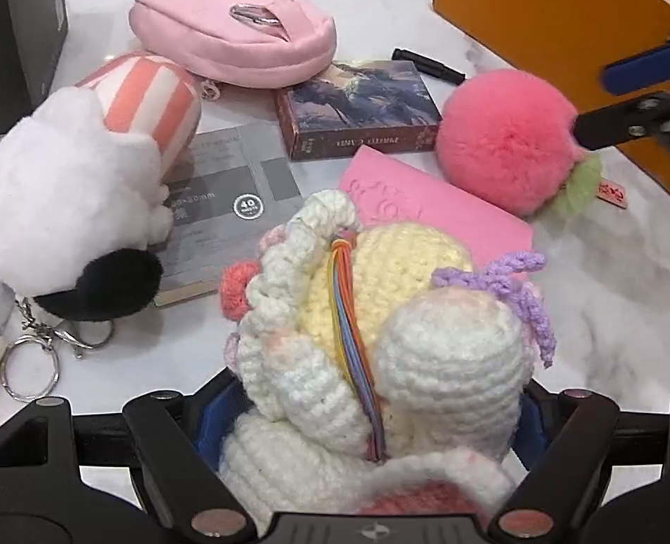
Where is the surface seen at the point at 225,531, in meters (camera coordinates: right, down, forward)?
(-0.015, 0.034, 0.061)

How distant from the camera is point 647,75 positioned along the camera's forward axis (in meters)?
0.220

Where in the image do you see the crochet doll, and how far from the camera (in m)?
(372, 338), 0.107 m

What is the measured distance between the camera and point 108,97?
0.173 m

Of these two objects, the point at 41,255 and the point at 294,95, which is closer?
the point at 41,255

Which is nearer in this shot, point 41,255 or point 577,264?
point 41,255

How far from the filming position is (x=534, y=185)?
9.52 inches

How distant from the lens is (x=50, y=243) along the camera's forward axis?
16.1cm

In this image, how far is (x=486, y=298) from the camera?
0.103 meters

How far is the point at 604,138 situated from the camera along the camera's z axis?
0.199m

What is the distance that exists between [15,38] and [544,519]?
263mm

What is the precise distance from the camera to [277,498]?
0.329 feet

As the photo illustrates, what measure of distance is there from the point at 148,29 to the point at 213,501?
0.908ft

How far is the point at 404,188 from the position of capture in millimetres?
254

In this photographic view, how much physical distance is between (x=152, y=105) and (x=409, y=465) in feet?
0.509

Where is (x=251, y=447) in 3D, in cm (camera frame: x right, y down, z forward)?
(-1.8, 3.8, 10.8)

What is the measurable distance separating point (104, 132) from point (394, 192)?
139mm

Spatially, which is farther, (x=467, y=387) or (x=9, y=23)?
(x=9, y=23)
